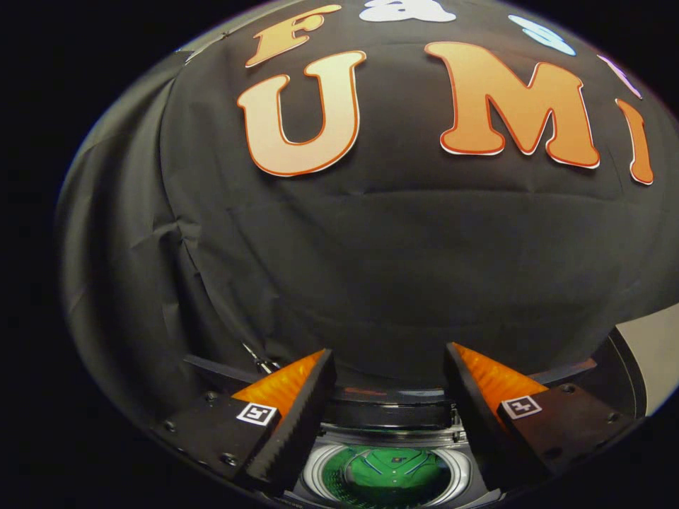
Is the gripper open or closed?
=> The gripper is open, with a clear gap between its two fingers.
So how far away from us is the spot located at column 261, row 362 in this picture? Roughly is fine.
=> 28 inches
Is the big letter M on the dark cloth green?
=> No, the big letter M is orange.
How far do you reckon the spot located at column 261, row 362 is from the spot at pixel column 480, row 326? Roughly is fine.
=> 29 inches
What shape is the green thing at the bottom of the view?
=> It looks round, like a disc or an oval seen at an angle.
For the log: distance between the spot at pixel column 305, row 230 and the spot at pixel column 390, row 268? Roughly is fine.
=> 9 inches
